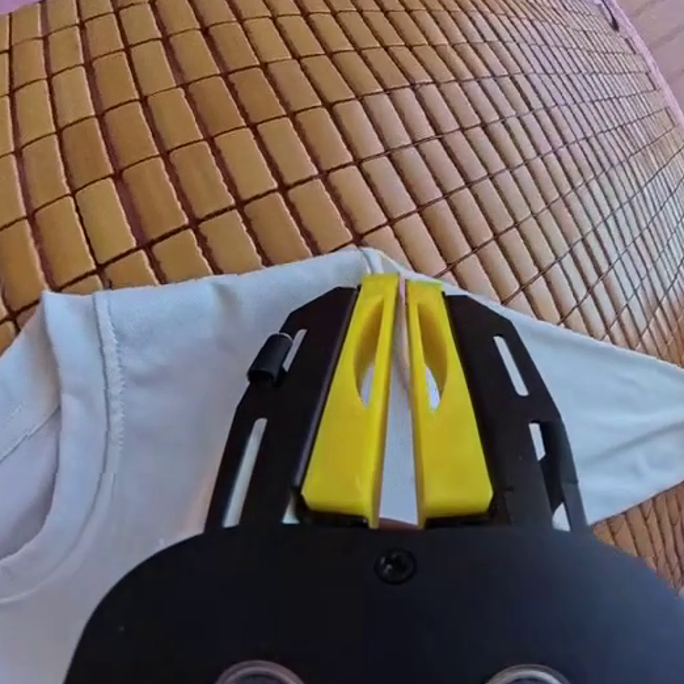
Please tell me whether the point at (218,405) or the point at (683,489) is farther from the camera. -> The point at (683,489)
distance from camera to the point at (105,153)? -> Around 15.2 centimetres
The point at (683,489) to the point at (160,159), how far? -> Around 59.7 centimetres
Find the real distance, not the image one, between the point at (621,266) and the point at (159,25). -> Around 43.1 centimetres
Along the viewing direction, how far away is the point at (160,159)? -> Around 16.2 centimetres
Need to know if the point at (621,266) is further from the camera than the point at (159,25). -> Yes
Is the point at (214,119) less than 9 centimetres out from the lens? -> No
